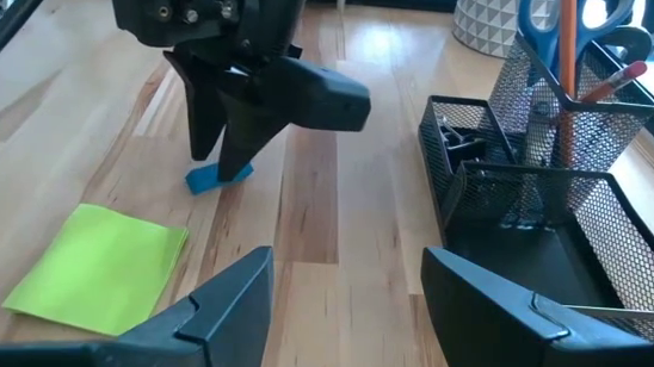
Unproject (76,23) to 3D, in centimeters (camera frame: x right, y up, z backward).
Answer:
(-29.4, 18.8, -44.9)

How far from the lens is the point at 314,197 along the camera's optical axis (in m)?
0.290

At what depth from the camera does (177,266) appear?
0.236 metres

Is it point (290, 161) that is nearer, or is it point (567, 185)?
point (567, 185)

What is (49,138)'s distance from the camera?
0.306 m

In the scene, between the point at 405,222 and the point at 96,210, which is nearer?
the point at 96,210

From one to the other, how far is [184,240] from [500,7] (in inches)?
16.59

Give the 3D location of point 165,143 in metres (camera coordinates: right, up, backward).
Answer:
(-0.133, 0.033, -0.316)

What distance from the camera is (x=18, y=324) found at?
0.200m

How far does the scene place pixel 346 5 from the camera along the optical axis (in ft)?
1.812

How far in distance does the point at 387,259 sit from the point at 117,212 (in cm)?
17.9

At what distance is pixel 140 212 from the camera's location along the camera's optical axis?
263 mm

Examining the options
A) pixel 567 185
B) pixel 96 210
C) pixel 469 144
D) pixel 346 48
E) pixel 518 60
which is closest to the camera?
pixel 96 210

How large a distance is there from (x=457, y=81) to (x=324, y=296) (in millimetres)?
306

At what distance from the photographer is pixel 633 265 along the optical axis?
10.42 inches

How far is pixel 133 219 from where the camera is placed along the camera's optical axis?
0.810ft

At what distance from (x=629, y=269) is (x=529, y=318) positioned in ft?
0.861

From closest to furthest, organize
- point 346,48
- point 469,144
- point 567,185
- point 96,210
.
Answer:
point 96,210 < point 567,185 < point 469,144 < point 346,48

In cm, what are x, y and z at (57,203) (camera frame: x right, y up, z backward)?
(-18.6, -1.4, -26.1)

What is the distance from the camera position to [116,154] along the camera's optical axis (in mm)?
302

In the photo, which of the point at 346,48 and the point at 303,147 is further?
the point at 346,48

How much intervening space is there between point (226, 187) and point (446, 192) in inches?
6.32

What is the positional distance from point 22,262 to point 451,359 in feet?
0.836
